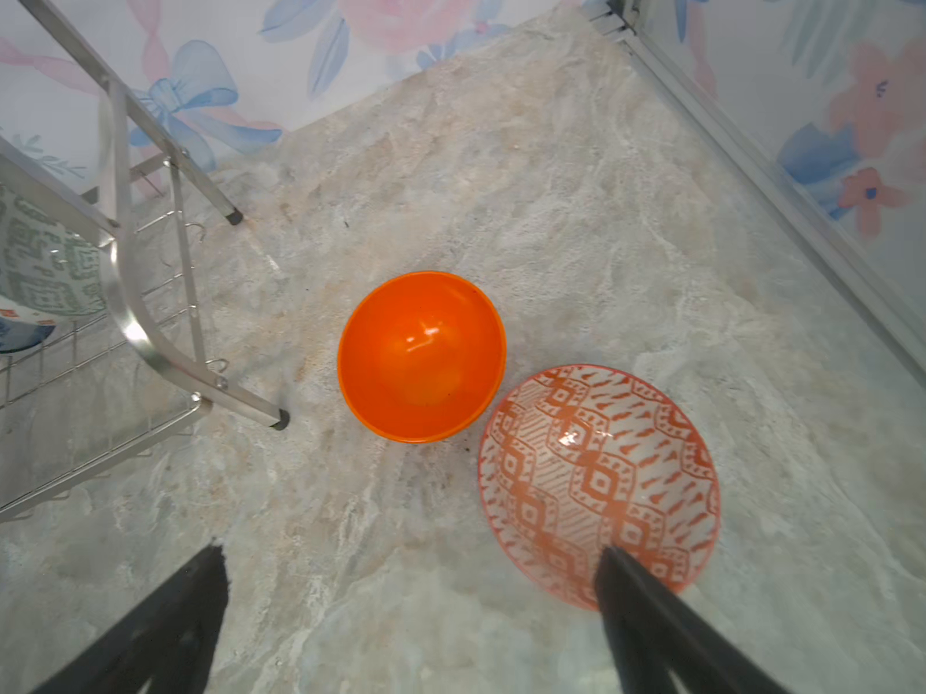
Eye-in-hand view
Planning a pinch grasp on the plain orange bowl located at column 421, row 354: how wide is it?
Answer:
Around 11.6cm, I'd say.
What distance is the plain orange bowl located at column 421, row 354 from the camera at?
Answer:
I'd estimate 29.4cm.
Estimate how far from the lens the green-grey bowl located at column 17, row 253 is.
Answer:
Maybe 34.0cm.
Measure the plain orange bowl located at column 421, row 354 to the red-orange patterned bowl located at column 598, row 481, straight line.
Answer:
Just about 14.4cm.
